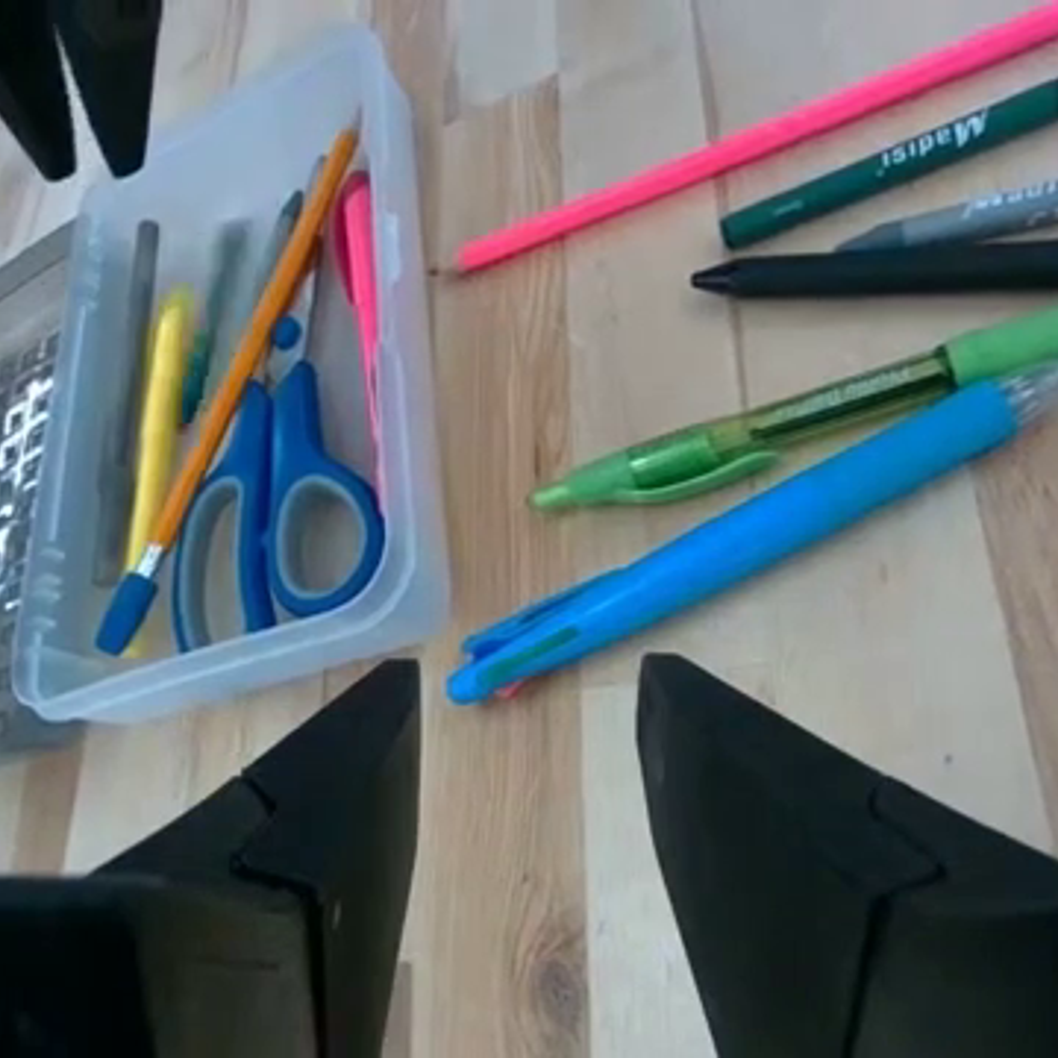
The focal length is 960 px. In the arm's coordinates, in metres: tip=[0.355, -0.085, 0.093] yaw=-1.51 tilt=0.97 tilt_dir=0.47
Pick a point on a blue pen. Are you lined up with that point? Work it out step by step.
Blue pen: at (765, 545)
Spot straight below the gripper: (762, 858)
Offset right in the image ≈ 0.014 m
Offset up in the image ≈ 0.060 m
Image right, in the arm's axes = (cos(yaw), sin(yaw)) = (cos(-1.51), sin(-1.51)) = (0.061, -0.998)
Image up, in the arm's axes = (-sin(yaw), cos(yaw)) = (0.998, 0.061)
Move = offset right · image right + offset up · image up = 0.014 · (0.061, -0.998) + 0.060 · (0.998, 0.061) = (0.061, -0.010) m
New position = tip + move = (0.355, -0.085) + (0.061, -0.010) = (0.416, -0.095) m
Length of the move = √(0.061² + (-0.010)²) = 0.062 m
Lined up (within 0.02 m)? 0.062 ≥ 0.02, so no
